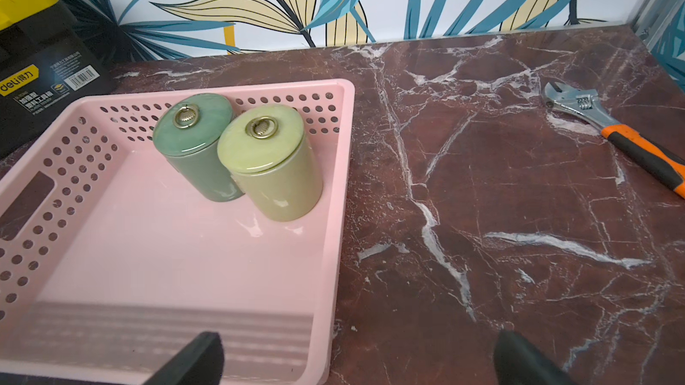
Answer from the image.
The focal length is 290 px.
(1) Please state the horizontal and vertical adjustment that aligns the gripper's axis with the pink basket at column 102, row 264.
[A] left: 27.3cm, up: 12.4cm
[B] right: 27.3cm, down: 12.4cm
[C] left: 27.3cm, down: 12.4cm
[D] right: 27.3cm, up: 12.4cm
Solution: C
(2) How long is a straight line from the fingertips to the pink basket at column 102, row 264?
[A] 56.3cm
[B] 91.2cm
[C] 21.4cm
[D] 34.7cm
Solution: D
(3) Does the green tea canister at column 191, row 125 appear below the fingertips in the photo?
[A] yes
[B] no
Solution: B
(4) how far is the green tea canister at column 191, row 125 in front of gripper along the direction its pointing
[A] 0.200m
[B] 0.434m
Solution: A
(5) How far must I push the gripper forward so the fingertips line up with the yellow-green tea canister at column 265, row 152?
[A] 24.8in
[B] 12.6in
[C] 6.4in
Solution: C
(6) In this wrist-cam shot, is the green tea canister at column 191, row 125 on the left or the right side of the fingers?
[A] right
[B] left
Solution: B
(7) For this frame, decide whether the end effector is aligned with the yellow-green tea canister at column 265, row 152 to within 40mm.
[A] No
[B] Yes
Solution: A
